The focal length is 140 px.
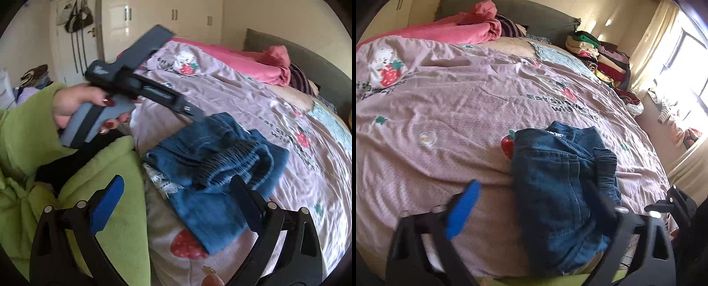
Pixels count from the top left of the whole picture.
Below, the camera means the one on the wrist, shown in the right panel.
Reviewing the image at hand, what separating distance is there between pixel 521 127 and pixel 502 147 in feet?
0.194

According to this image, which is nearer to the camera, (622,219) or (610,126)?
(622,219)

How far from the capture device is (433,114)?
190 mm

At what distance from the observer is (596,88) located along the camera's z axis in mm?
595

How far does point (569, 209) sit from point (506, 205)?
0.072 m

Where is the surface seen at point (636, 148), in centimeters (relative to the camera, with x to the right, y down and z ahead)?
(34.2, 1.1, 33.8)

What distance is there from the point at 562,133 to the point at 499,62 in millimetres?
317

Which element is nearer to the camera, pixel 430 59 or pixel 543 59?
pixel 430 59

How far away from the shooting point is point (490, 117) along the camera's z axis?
0.227 metres

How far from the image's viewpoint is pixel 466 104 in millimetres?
228

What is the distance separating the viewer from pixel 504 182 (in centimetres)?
16.1

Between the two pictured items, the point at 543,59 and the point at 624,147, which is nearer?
the point at 624,147

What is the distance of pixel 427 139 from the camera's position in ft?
0.525

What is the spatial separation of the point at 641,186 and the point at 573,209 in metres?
0.272

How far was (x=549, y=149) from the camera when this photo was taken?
0.522 feet

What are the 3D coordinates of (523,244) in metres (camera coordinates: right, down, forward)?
(-0.008, 0.113, 0.125)

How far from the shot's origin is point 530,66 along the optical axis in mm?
416
